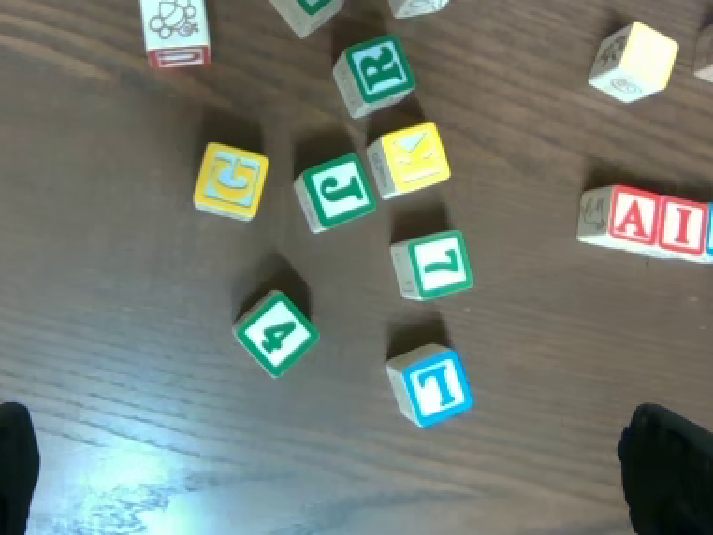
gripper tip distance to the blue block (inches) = 8.4
